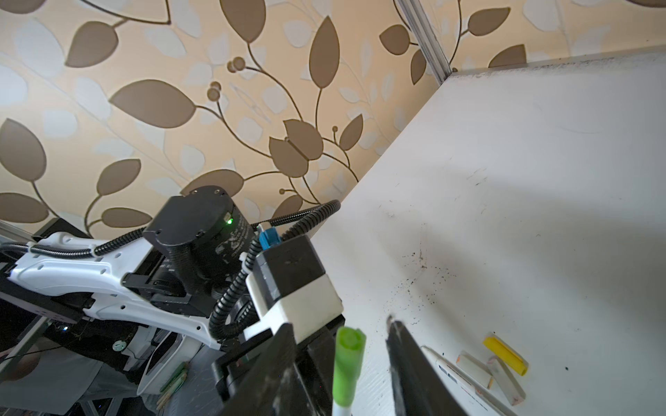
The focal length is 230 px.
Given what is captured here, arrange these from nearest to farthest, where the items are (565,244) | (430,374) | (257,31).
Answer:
(430,374) → (565,244) → (257,31)

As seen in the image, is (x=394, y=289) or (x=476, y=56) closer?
(x=394, y=289)

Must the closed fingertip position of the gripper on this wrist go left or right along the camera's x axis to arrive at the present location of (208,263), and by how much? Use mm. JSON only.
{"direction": "left", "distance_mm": 104}

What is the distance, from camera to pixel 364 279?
466 mm

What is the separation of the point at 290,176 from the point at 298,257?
0.589 metres

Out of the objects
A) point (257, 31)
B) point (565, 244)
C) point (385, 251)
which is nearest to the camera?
point (565, 244)

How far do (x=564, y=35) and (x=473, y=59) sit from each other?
0.690 feet

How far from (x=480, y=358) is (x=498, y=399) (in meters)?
0.038

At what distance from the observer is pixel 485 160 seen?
43.2cm

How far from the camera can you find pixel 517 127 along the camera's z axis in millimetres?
426

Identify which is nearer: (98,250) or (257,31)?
(98,250)

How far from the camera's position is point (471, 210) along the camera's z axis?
1.291ft

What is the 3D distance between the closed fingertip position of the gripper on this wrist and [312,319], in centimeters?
2.0

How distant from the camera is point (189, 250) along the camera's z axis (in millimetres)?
169

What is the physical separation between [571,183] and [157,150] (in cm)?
78.7

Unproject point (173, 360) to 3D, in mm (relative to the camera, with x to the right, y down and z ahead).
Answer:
(-520, 459, 720)

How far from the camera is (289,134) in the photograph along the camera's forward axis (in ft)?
2.117

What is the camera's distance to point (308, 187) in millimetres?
720

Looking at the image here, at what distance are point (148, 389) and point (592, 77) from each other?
4.252 ft

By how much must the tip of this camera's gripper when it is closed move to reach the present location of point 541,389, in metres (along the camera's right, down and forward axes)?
(0.199, 0.124, 0.137)

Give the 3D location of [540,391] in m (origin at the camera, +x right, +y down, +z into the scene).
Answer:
(0.197, 0.177, 0.231)

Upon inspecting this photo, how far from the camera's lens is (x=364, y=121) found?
71.3 cm

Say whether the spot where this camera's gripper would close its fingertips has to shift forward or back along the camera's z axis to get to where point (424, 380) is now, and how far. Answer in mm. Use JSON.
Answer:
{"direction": "back", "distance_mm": 31}

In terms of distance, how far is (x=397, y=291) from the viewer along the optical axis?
1.319 feet

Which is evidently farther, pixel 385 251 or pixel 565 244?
pixel 385 251

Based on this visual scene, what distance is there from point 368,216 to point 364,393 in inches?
12.77

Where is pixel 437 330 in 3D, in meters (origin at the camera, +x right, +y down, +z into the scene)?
(0.133, 0.168, 0.325)
